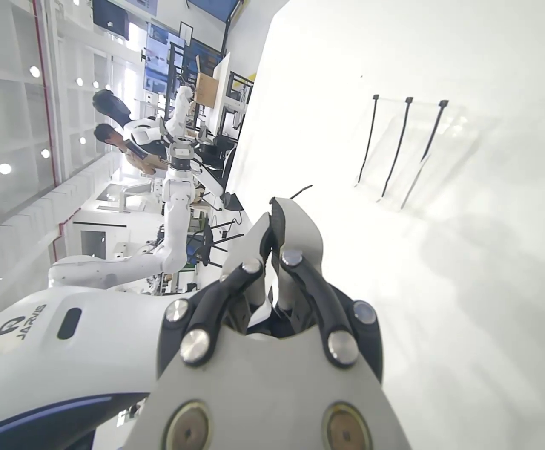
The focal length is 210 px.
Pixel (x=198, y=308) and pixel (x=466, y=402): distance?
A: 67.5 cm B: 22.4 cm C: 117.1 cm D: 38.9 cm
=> B: 22.4 cm
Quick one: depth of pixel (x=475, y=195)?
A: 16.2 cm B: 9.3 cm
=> A: 16.2 cm
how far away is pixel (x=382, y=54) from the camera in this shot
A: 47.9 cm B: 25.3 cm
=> B: 25.3 cm
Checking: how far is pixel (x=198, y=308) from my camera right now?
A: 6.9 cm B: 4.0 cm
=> A: 6.9 cm
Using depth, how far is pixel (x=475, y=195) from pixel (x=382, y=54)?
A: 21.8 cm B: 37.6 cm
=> A: 21.8 cm
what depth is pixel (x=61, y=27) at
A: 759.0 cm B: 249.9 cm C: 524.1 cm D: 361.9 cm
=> D: 361.9 cm
